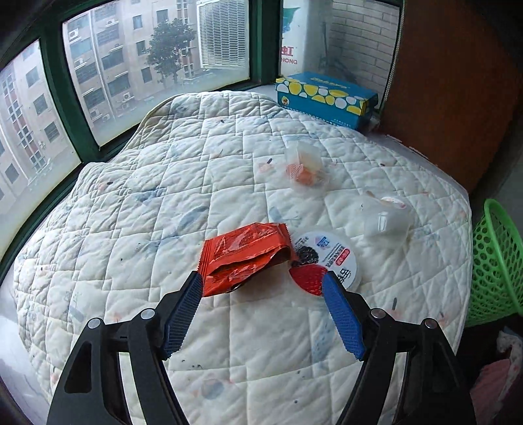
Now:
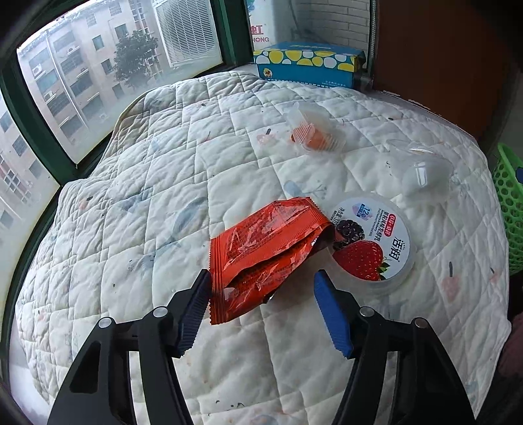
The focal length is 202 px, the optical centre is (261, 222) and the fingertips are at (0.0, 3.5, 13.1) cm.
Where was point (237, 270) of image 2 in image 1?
[218, 264]
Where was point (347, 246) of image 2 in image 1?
[302, 266]
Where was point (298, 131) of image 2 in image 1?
[291, 167]
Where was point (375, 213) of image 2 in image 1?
[333, 246]
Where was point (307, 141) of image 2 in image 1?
[295, 177]
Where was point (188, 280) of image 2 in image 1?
[182, 266]
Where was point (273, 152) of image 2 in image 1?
[268, 180]
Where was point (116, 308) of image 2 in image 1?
[120, 278]
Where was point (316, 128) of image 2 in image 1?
[305, 169]
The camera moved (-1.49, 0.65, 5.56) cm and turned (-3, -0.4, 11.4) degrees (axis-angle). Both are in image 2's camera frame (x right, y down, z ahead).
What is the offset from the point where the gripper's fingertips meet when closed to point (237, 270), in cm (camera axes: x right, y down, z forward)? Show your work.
Same point in image 1: (218, 264)
Lens distortion: small
Without the rotation = (218, 264) rotated by (3, 0.4, -11.4) degrees = (228, 261)
Parallax in x = 228 - 237 = -9 px, too small to triangulate
Estimated depth ≈ 12.3 cm
Right of the camera = (x - centre x) · depth / focal length = (237 - 261) · 12.3 / 202 = -1.5 cm
Down from the camera = (y - centre y) · depth / focal length = (270 - 222) · 12.3 / 202 = 2.9 cm
From the fingertips = (right, down, depth) - fingertips = (-1.5, 2.9, 12.3) - (0.0, 3.5, 13.1) = (-1.5, -0.6, -0.8) cm
If I closed now, would that point be between the fingertips? yes
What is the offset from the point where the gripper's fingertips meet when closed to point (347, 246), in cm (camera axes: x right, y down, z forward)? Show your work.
Same point in image 1: (302, 266)
Lens distortion: too large to triangulate
Estimated depth ≈ 13.7 cm
Right of the camera ≈ 6.3 cm
Down from the camera ≈ 1.8 cm
From the fingertips = (right, down, depth) - fingertips = (6.3, 1.8, 13.7) - (0.0, 3.5, 13.1) = (6.3, -1.7, 0.6) cm
If I closed now, would that point be between the fingertips? no
